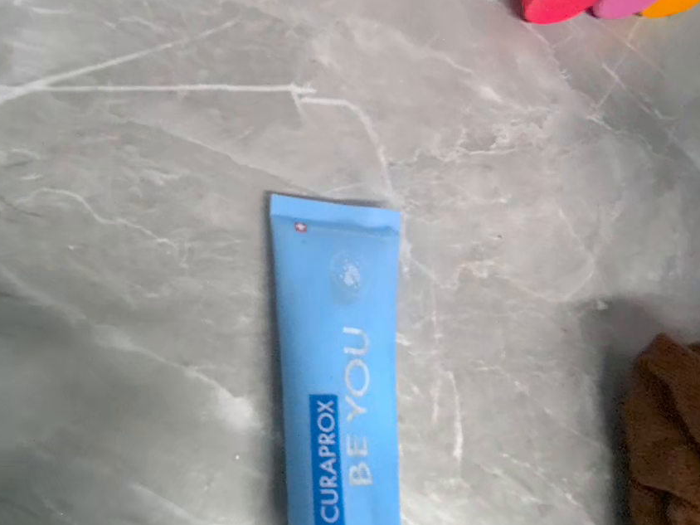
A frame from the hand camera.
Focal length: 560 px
<question>Am I right that point column 58, row 22 is closer to the camera than point column 609, row 428, or not? Write 1 for yes and 0 for no.</question>
<answer>1</answer>
<question>Am I right that point column 694, row 438 is closer to the camera than point column 277, row 83, or not? Write 1 for yes and 0 for no.</question>
<answer>0</answer>
<question>Am I right that point column 488, row 471 is closer to the camera than point column 313, row 233, or not? Write 1 for yes and 0 for no.</question>
<answer>0</answer>
<question>What is the distance between the camera and point column 75, row 438?</question>
<answer>Depth: 13.4 cm.</answer>
<question>Any idea how far point column 277, row 83 is from point column 75, row 438?</question>
<answer>approx 11.7 cm</answer>
